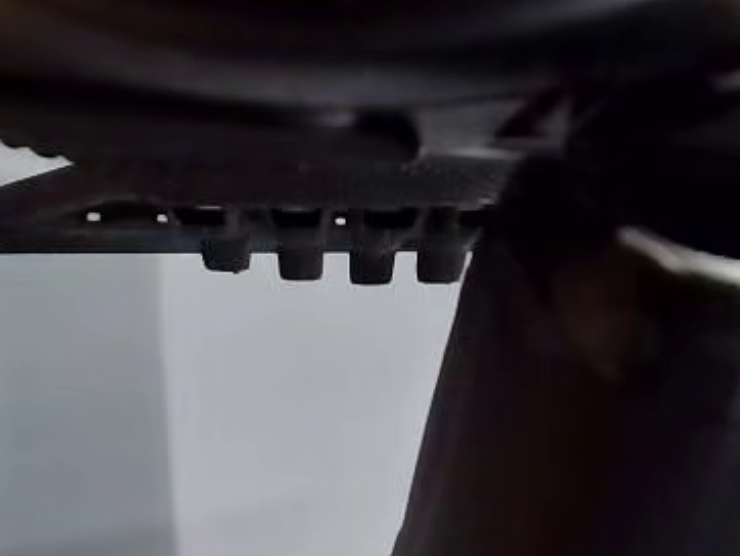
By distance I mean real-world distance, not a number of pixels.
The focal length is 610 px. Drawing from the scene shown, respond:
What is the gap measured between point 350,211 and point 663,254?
2.21 inches

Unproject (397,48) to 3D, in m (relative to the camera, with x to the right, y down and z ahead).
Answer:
(0.002, -0.017, 0.048)

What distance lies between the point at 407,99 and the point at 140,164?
29 mm

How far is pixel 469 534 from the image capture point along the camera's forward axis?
0.186 ft

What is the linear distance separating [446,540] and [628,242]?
0.107 ft

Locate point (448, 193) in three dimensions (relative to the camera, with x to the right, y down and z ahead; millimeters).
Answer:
(9, -9, 73)

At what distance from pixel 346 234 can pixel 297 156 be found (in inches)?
1.80

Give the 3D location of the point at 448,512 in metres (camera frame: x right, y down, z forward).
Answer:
(0.008, 0.023, 0.059)

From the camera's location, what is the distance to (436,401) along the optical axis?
6.5 centimetres

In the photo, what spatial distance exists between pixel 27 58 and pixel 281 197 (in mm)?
33

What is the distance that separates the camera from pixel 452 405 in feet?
0.200

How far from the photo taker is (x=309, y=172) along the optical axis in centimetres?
6.8

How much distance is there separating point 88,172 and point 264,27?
0.027 meters

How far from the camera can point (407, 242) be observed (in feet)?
0.330

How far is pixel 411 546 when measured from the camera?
0.063m

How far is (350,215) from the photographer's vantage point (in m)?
0.102

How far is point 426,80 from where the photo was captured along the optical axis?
51 millimetres

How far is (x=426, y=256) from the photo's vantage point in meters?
0.104
